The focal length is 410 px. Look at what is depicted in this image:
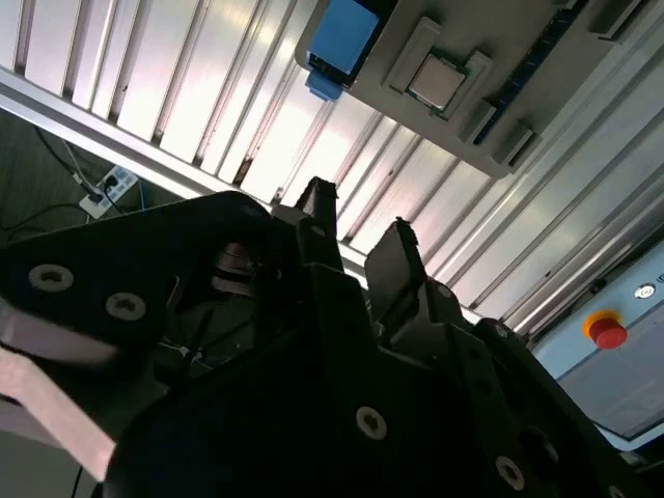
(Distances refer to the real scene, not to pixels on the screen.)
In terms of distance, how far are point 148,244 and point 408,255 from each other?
3.21 inches

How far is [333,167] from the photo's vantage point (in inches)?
14.77

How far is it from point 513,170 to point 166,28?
0.30 m

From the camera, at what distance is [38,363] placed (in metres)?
0.06

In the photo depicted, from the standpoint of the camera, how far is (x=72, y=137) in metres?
0.37

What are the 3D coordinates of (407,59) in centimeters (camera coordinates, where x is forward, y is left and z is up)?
(30.9, -5.8, 14.2)

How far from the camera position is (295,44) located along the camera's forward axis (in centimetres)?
32.3

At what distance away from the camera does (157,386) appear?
0.226 feet

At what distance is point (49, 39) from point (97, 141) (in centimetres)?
8.4

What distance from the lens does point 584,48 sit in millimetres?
306

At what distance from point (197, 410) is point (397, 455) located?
31mm

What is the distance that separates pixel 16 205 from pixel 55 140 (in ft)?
1.04

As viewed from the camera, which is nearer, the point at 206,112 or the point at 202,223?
the point at 202,223

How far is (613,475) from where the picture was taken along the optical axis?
81 millimetres

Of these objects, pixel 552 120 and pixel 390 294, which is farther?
pixel 552 120

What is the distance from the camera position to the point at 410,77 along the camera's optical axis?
31.6 cm

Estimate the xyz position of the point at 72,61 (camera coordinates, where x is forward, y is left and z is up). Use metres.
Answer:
(0.341, 0.216, 0.155)

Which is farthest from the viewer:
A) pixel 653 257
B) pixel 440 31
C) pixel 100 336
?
pixel 653 257

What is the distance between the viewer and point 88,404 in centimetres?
6.1

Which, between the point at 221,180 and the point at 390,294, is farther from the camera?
the point at 221,180

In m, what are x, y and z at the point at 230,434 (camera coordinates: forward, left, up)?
(0.061, 0.015, -0.028)

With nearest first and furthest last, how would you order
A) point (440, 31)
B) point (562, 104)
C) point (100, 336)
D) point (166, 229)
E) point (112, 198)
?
point (100, 336), point (166, 229), point (440, 31), point (562, 104), point (112, 198)

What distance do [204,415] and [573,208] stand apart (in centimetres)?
40.8
